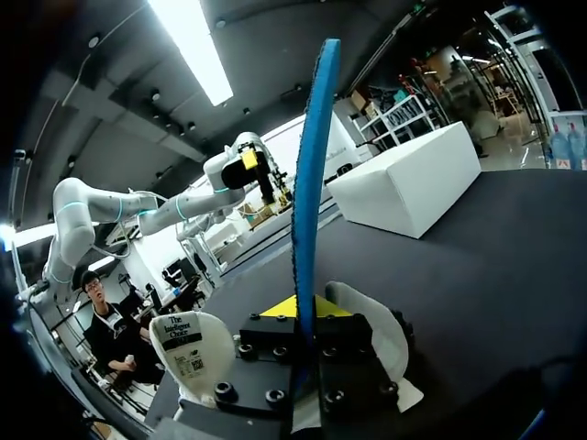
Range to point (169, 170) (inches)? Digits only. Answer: 161.1
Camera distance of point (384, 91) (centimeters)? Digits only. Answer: 262.5
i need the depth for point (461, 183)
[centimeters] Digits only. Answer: 31.5
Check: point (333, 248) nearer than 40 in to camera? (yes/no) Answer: Yes
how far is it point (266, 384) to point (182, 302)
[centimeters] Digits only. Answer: 198.5
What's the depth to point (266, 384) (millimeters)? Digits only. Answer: 49
